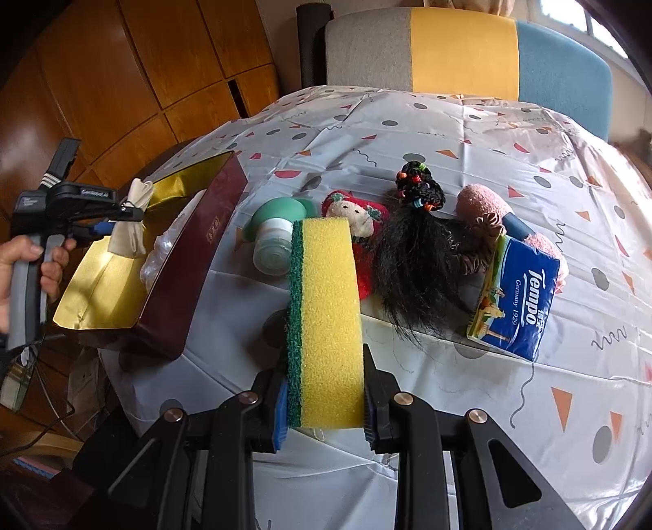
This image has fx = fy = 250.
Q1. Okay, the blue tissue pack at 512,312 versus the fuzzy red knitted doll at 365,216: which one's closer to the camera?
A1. blue tissue pack

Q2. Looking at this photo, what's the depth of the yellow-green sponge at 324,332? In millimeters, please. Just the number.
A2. 96

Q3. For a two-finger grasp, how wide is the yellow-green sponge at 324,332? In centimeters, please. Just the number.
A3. 2.8

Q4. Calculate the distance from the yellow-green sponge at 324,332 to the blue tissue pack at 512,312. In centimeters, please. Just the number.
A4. 12.1

